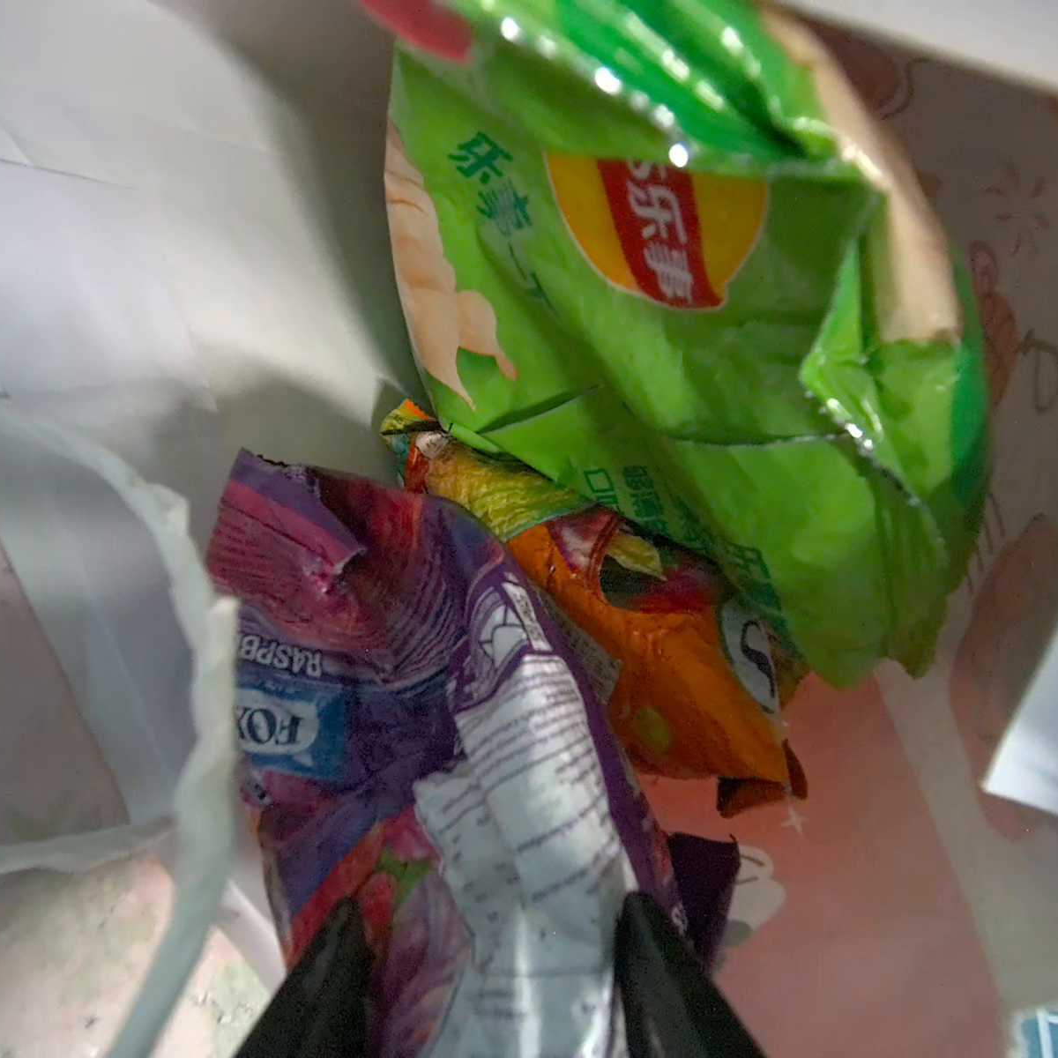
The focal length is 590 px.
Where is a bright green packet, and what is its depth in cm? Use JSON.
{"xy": [674, 367], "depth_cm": 10.7}
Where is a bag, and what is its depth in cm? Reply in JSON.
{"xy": [79, 274], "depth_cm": 10.9}
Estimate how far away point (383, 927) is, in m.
0.078
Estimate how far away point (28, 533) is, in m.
0.101
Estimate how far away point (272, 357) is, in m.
0.145
